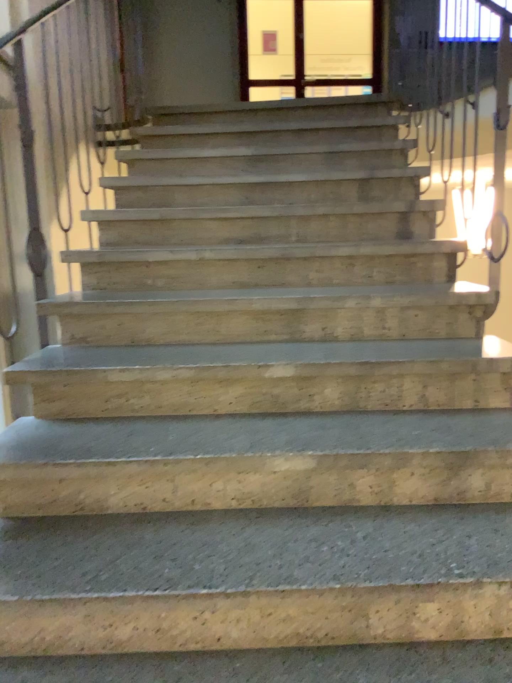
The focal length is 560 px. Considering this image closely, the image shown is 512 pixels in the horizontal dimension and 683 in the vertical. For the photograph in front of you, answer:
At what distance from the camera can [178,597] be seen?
1.18 metres

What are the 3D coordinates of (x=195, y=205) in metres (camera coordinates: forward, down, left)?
(2.61, -0.60, 0.28)

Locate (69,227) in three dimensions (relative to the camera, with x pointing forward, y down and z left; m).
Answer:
(3.02, -0.57, 0.99)

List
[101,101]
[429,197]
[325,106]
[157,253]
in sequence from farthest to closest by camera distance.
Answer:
[325,106] → [101,101] → [429,197] → [157,253]

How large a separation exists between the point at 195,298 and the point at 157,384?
425 millimetres

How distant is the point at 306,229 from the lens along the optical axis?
2.49 m

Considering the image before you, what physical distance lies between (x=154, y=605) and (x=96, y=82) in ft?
8.10

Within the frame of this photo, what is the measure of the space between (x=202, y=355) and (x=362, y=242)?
0.98m

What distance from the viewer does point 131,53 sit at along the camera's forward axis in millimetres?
3783

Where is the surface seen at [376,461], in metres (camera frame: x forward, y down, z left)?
(1.46, 0.33, -0.31)

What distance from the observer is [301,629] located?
1.23 metres

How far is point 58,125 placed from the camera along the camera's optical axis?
2.99 metres

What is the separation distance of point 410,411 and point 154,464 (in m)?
0.80

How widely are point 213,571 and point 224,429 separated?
447 millimetres

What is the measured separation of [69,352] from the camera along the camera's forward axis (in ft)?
6.15

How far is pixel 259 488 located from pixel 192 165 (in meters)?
2.02

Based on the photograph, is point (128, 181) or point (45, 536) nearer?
point (45, 536)

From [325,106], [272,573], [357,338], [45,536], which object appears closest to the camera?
[272,573]

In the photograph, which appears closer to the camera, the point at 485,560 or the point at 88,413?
the point at 485,560

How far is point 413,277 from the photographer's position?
226cm

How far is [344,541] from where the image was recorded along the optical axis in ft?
4.35

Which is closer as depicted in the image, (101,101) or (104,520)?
(104,520)

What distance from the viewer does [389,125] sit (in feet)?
10.8
